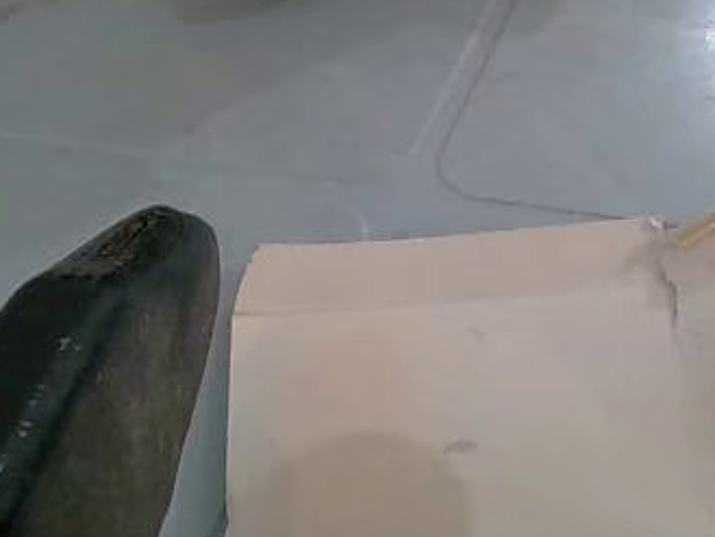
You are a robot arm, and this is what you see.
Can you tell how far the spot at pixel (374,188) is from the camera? 16.5 cm
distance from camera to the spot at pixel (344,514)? 12.4 cm
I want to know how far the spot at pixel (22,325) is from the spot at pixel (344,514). 6.5 cm
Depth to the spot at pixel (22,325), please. 7.2 cm
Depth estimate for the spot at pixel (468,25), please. 19.5 cm
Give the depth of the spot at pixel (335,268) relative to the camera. 15.2 cm
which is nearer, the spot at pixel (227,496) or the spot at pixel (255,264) the spot at pixel (227,496)
